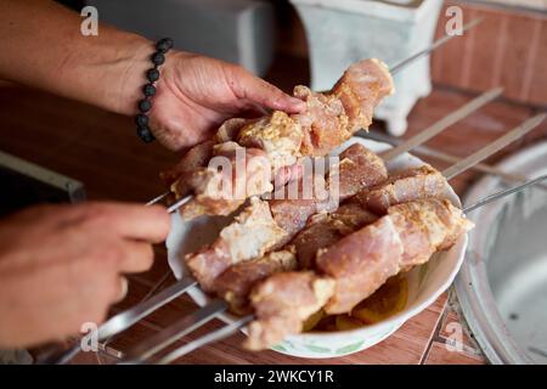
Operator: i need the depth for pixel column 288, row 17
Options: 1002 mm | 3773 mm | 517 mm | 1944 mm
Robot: 1002 mm
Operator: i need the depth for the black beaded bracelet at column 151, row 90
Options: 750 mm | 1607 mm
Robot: 750 mm
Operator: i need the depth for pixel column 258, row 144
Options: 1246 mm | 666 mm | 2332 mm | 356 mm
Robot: 666 mm
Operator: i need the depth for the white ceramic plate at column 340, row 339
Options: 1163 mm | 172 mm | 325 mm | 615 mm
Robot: 615 mm
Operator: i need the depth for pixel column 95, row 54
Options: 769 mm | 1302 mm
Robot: 769 mm
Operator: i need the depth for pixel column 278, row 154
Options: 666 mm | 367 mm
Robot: 666 mm
